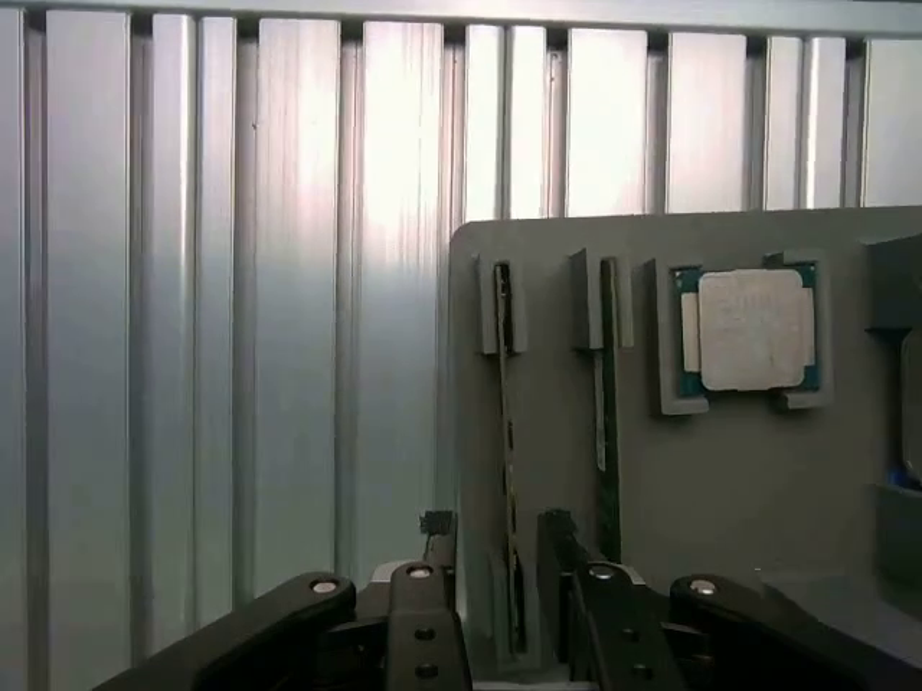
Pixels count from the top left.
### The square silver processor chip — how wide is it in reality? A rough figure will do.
4 centimetres.

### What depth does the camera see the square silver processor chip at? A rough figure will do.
20 centimetres.

